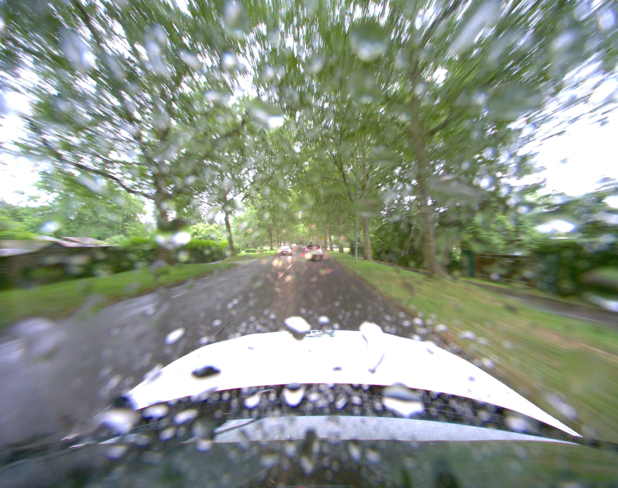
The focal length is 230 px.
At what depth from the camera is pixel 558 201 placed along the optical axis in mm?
11046

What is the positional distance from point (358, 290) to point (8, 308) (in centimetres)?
827

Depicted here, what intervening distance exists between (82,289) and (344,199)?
22.2 metres

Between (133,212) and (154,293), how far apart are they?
60015 mm

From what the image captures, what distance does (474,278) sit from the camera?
14543mm

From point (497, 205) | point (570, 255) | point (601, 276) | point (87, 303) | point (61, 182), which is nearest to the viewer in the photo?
point (87, 303)

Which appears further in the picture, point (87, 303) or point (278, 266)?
point (278, 266)

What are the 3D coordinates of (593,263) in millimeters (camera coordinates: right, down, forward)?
(10762, 794, 8889)

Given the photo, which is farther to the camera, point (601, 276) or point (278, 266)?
point (278, 266)

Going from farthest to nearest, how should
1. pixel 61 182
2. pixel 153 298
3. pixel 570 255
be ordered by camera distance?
pixel 61 182, pixel 570 255, pixel 153 298

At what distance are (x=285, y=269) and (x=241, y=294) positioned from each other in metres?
7.16

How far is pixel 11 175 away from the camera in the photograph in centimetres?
1224

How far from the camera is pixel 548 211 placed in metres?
11.5

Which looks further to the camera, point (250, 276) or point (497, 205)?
point (497, 205)

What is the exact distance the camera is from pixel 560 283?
10.2 metres

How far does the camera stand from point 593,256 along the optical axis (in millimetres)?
8872

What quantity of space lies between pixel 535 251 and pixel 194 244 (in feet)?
95.4

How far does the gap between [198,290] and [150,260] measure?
61.5 ft

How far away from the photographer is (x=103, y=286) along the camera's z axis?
24.0 ft

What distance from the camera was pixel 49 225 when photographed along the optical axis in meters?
39.0

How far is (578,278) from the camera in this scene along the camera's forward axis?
9.43 meters

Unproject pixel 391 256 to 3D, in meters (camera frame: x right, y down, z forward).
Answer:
(10.70, 1.90, 31.67)

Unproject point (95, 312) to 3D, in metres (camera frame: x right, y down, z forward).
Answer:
(-4.92, 1.56, 5.22)
